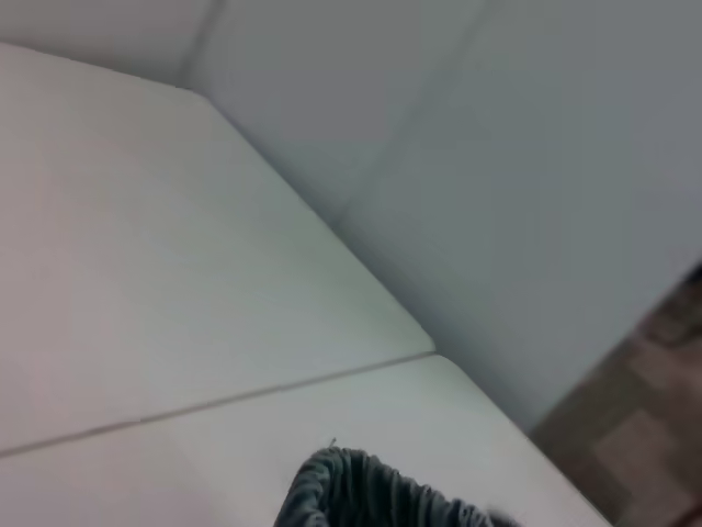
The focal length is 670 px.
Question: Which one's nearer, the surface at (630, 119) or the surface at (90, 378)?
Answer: The surface at (90, 378).

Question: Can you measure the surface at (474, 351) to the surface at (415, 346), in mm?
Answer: Roughly 95 millimetres.

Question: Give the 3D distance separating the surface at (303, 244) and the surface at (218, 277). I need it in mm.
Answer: Roughly 183 millimetres.

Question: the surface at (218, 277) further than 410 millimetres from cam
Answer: Yes.

